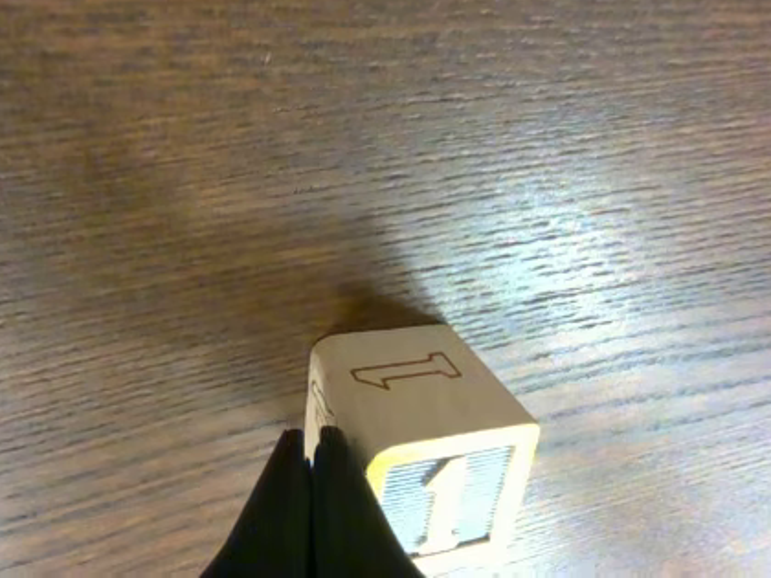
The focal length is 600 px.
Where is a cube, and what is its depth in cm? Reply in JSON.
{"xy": [439, 430], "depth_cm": 9.3}
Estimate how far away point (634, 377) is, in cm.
14.5
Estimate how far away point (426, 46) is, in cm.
9.6
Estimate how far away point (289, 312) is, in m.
0.110
